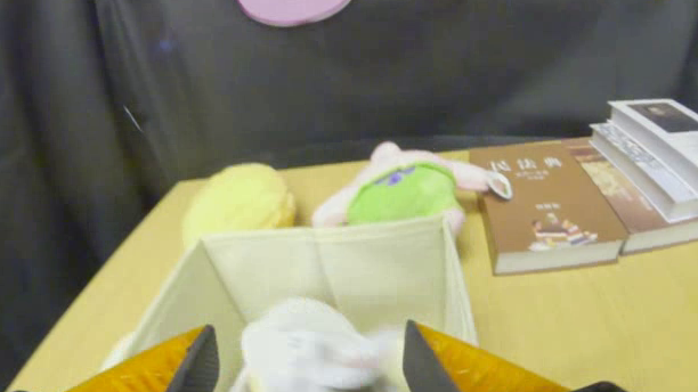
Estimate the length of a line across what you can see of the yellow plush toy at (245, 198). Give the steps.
Real size ≈ 15.1 cm
Edge pixels: (186, 211), (288, 190)
Size in pixels = √((288 - 186)² + (211 - 190)²) = 104 px
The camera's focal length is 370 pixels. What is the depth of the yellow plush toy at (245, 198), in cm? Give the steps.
Depth = focal length · real size / size in pixels = 370 · 15.1 / 104 = 53.7 cm
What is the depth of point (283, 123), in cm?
76.5
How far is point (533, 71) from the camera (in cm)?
59.3
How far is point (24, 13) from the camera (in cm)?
50.2
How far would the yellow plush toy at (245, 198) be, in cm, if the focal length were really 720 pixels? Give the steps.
Depth = focal length · real size / size in pixels = 720 · 15.1 / 104 = 104.5 cm
